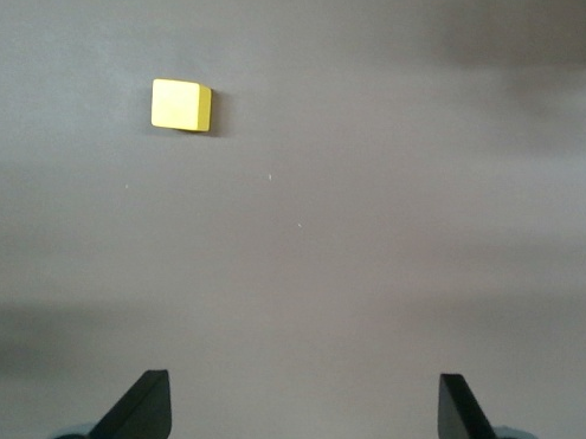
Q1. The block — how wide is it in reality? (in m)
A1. 0.062 metres

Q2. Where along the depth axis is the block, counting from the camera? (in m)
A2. 0.483 metres

